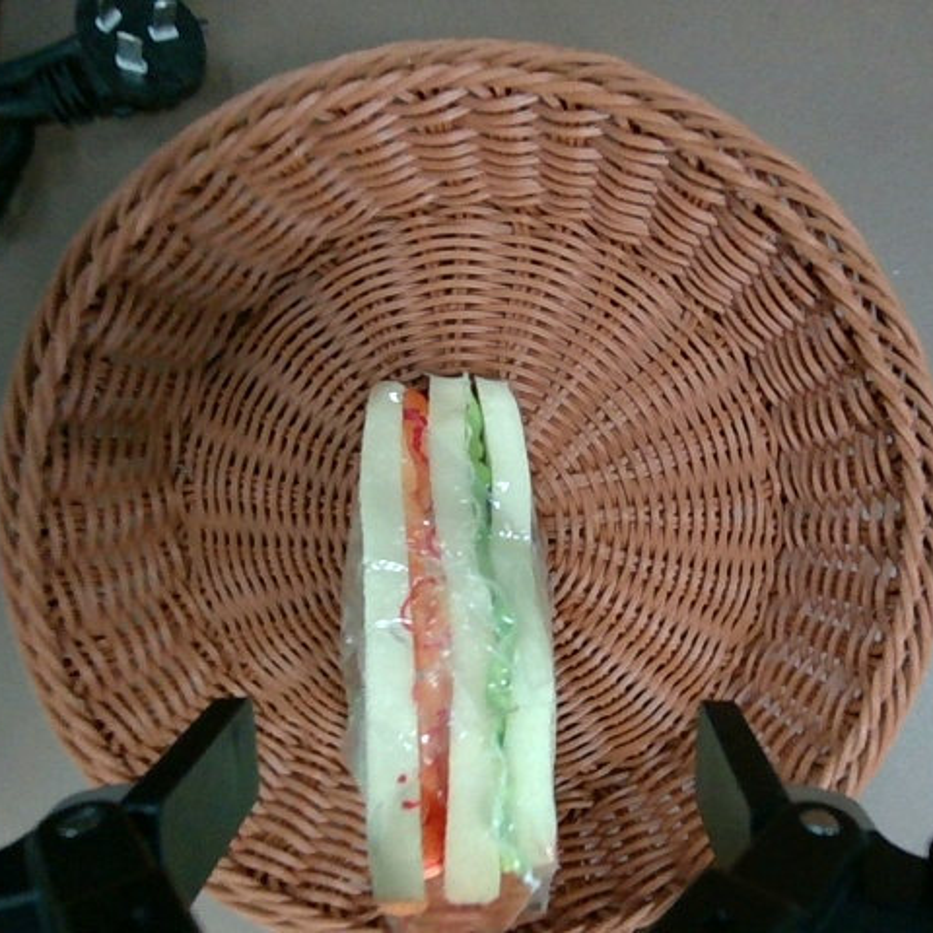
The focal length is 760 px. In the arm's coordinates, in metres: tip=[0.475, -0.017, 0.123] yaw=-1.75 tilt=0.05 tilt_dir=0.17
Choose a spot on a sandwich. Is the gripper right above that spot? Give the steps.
Sandwich: at (446, 663)
Spot straight below the gripper: (491, 672)
Error right in the image ≈ -0.012 m
Error up in the image ≈ 0.002 m
Image right, in the arm's axes = (cos(yaw), sin(yaw)) = (cos(-1.75), sin(-1.75)) = (-0.178, -0.984)
Image up, in the arm's axes = (-sin(yaw), cos(yaw)) = (0.984, -0.178)
Move = error right × image right + error up × image up = -0.012 × (-0.178, -0.984) + 0.002 × (0.984, -0.178) = (0.004, 0.011) m
Goal = tip + move = (0.475, -0.017) + (0.004, 0.011) = (0.479, -0.006) m
Length of the move = √(0.004² + 0.011²) = 0.012 m
Lined up (within 0.02 m)? 0.012 < 0.02, so yes
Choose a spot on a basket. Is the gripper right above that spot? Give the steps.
Basket: at (727, 389)
Spot straight below the gripper: (491, 672)
Error right in the image ≈ 0.077 m
Error up in the image ≈ 0.070 m
Image right, in the arm's axes = (cos(yaw), sin(yaw)) = (cos(-1.75), sin(-1.75)) = (-0.178, -0.984)
Image up, in the arm's axes = (-sin(yaw), cos(yaw)) = (0.984, -0.178)
Move = error right × image right + error up × image up = 0.077 × (-0.178, -0.984) + 0.070 × (0.984, -0.178) = (0.055, -0.088) m
Goal = tip + move = (0.475, -0.017) + (0.055, -0.088) = (0.530, -0.105) m
Length of the move = √(0.055² + (-0.088)²) = 0.104 m
Lined up (within 0.02 m)? 0.104 ≥ 0.02, so no
